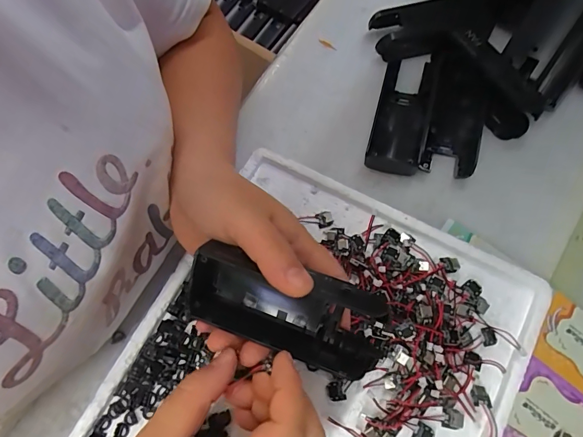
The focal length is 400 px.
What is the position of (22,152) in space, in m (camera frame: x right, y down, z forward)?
(-0.132, -0.032, 0.196)

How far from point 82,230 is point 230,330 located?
9.8 centimetres

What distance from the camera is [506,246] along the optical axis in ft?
1.06

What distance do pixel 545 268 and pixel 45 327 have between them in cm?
35.3

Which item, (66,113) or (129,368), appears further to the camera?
(129,368)

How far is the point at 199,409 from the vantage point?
195 millimetres

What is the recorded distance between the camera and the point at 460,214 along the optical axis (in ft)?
1.09

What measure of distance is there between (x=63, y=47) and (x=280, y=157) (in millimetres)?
179

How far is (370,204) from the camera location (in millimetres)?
318

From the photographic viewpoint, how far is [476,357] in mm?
278

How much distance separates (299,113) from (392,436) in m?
0.27

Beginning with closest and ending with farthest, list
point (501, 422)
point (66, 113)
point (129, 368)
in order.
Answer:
point (66, 113) → point (501, 422) → point (129, 368)

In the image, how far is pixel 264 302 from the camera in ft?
0.79

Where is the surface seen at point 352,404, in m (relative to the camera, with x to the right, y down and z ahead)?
(0.042, 0.129, 0.277)

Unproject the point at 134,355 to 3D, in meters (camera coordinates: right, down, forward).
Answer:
(-0.115, 0.101, 0.293)

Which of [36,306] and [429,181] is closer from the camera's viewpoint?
[36,306]

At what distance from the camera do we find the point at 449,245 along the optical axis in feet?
1.00

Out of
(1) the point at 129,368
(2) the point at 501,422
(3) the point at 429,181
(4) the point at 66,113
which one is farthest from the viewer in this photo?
(3) the point at 429,181

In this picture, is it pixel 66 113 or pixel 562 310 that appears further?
pixel 562 310

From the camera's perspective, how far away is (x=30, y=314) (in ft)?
0.66

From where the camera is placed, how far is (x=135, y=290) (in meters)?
0.29

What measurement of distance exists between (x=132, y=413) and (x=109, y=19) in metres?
0.26

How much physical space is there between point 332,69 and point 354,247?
0.607ft
